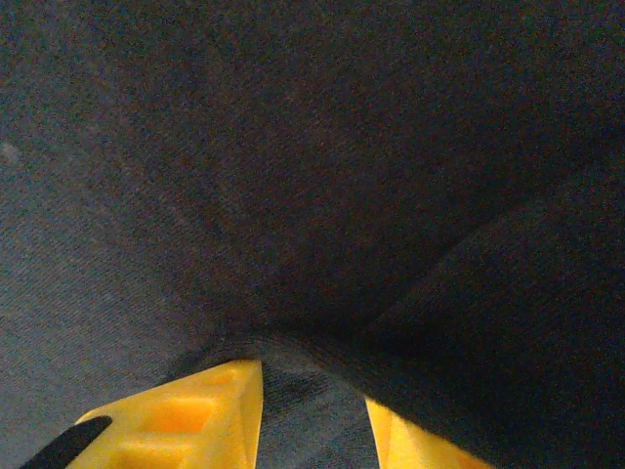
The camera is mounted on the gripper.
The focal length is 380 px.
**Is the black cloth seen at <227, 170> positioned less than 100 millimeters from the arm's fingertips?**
Yes

